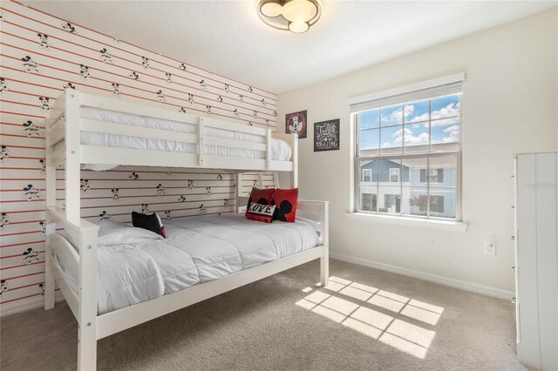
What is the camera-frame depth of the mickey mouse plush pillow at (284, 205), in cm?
262.3
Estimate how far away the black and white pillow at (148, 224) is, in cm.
198.0
